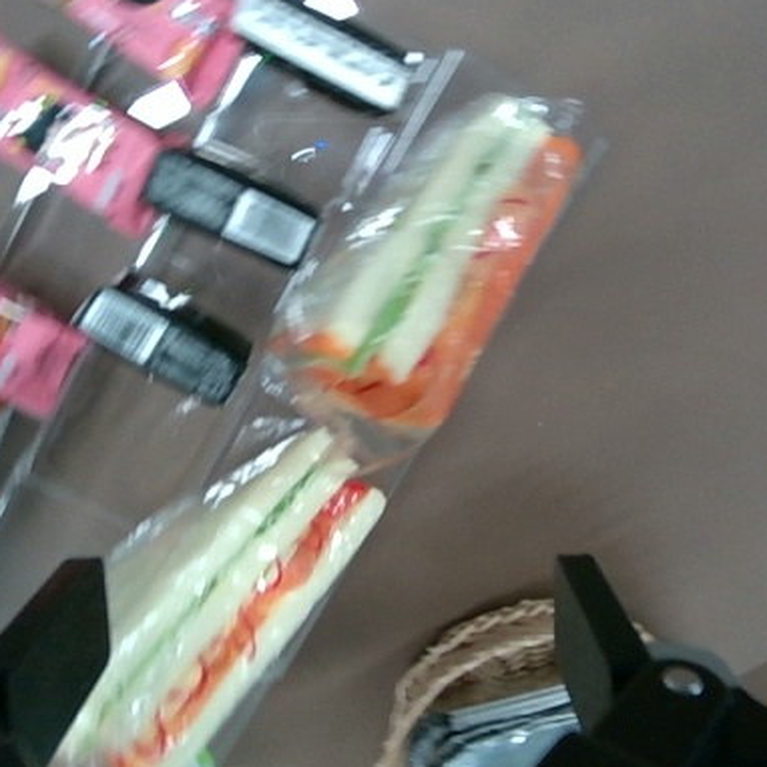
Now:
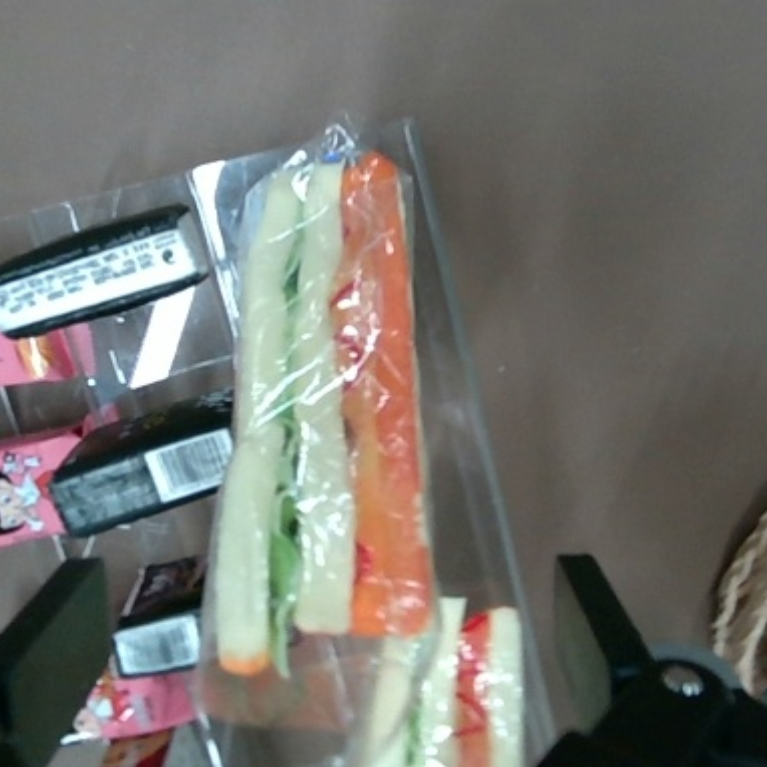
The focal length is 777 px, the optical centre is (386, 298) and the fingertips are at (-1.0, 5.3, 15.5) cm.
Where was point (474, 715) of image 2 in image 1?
[316, 540]
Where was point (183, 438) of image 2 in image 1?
[281, 205]
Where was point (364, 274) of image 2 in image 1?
[530, 201]
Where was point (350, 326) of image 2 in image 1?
[503, 221]
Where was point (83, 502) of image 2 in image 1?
[170, 187]
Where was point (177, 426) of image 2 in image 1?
[283, 194]
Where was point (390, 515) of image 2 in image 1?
[457, 348]
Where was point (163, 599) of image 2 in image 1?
[147, 299]
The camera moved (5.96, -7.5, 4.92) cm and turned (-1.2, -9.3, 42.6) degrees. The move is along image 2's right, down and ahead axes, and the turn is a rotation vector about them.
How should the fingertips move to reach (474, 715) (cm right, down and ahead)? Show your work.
In image 1: (316, 540)
Lens distortion: small
Without the rotation = (316, 540) rotated by (1.2, 9.3, -42.6) degrees = (610, 466)
Disparity in y = 466 - 715 = -249 px
Pixels from centre = 466 - 298 = 168 px
Depth = (focal length * move down - pixels from centre * move ahead) / disparity = (777 * (-7.5) - 168 * 4.92) / (-249) = (-5827.5 - 826.56) / (-249) = -6654.06 / (-249) = 26.7 cm
Right of the camera: about 3.1 cm
Down from the camera: about 14.5 cm
From the fingertips = (right, down, depth) - fingertips = (3.1, 14.5, 26.7) - (-1.0, 5.3, 15.5) = (4.1, 9.2, 11.2) cm
Would closing now pinch that exact spot? no
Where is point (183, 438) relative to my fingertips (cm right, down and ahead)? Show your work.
In image 1: (281, 205)
Lens distortion: small
Without the rotation = (281, 205) rotated by (1.2, 9.3, -42.6) degrees = (356, 241)
Disparity in y = 241 - 438 = -197 px
Pixels from centre = 241 - 298 = -57 px
Depth = (focal length * move down - pixels from centre * move ahead) / disparity = (777 * (-7.5) - (-57) * 4.92) / (-197) = (-5827.5 - (-280.44)) / (-197) = -5547.06 / (-197) = 28.2 cm
Right of the camera = (x - centre x) * depth / focal length = (183 - 386) * 28.2 / 777 = -7.4 cm
Down from the camera = (y - centre y) * depth / focal length = (438 - 298) * 28.2 / 777 = 5.1 cm
From the fingertips = (right, down, depth) - fingertips = (-7.4, 5.1, 28.2) - (-1.0, 5.3, 15.5) = (-6.4, -0.2, 12.7) cm
Would closing now pinch that exact spot? no
